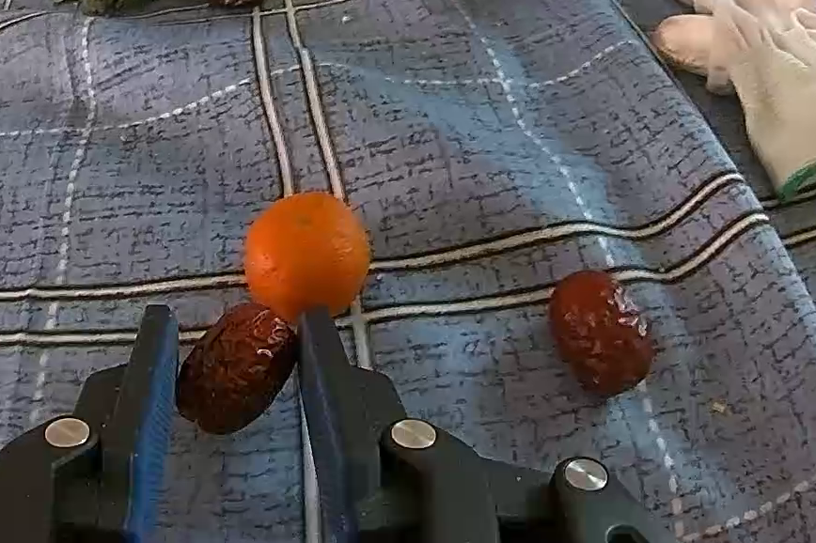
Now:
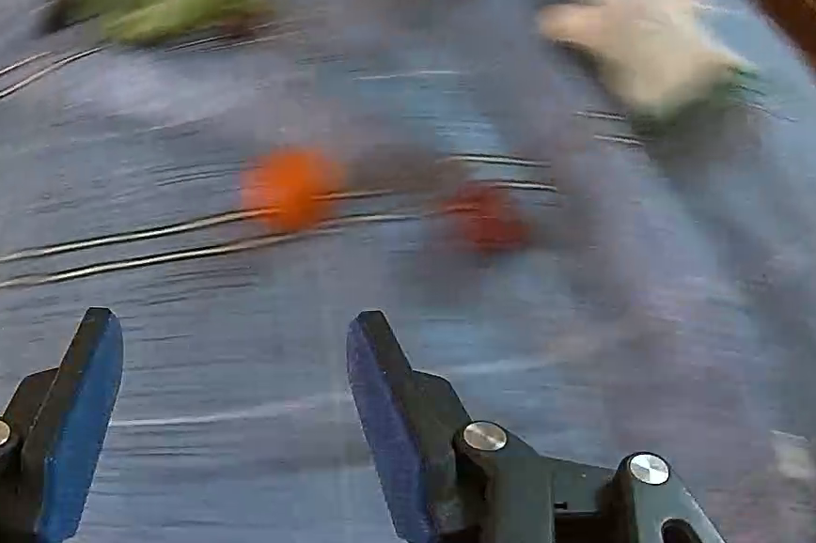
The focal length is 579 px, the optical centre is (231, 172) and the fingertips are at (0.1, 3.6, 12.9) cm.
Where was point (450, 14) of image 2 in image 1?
[517, 2]
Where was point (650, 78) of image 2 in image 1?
[796, 130]
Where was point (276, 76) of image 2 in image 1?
[283, 66]
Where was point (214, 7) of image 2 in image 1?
out of view
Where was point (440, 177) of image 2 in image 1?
[512, 249]
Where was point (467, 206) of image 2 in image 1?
[568, 308]
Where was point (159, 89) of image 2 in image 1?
[122, 70]
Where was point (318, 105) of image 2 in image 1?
[339, 116]
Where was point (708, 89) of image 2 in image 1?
out of view
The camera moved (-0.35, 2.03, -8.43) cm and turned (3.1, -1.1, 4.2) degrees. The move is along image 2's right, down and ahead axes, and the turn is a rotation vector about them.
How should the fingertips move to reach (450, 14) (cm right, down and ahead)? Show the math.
Match in image 1: (517, 2)
Lens distortion: too large to triangulate
Estimated depth ≈ 29.8 cm
Right of the camera ≈ 12.3 cm
Down from the camera ≈ -8.8 cm
Offset = (right, down, depth) - fingertips = (12.3, -8.8, 29.8) - (0.1, 3.6, 12.9) = (12.2, -12.4, 16.9) cm
If I closed now, would that point be between the fingertips? no
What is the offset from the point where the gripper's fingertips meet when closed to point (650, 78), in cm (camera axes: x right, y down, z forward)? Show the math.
Match in image 1: (796, 130)
Lens distortion: too large to triangulate
Estimated depth ≈ 20.7 cm
Right of the camera ≈ 18.8 cm
Down from the camera ≈ -4.2 cm
Offset = (right, down, depth) - fingertips = (18.8, -4.2, 20.7) - (0.1, 3.6, 12.9) = (18.7, -7.8, 7.8) cm
If I closed now, would that point be between the fingertips? no
